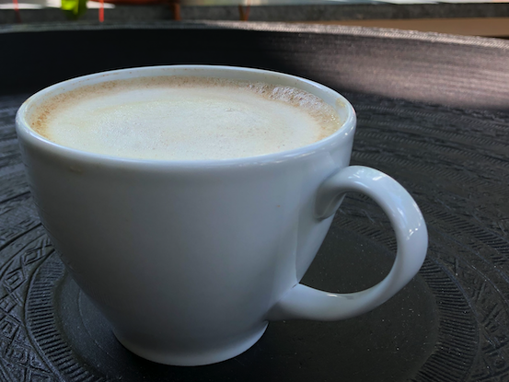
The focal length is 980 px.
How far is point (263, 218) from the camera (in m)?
0.27
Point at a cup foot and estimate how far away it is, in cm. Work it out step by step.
Position in the image: (194, 354)
Edge pixels: (122, 345), (253, 345)
Span in the image = 253 - 122 = 131 px
True span ≈ 3.8 cm
Distance = focal length * true span / span in the image = 980 * 3.8 / 131 = 28.4 cm
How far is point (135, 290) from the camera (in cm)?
27.4
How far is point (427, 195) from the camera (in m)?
0.38
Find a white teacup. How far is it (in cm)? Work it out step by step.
Position in the image: (207, 228)
Edge pixels: (39, 212), (425, 245)
Span in the image = sqrt((425 - 39)^2 + (245 - 212)^2) = 387 px
True span ≈ 10.8 cm
Distance = focal length * true span / span in the image = 980 * 10.8 / 387 = 27.3 cm
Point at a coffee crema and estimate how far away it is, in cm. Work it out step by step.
Position in the image: (185, 120)
Edge pixels: (28, 117), (340, 120)
Span in the image = sqrt((340 - 28)^2 + (120 - 117)^2) = 312 px
True span ≈ 10.1 cm
Distance = focal length * true span / span in the image = 980 * 10.1 / 312 = 31.7 cm
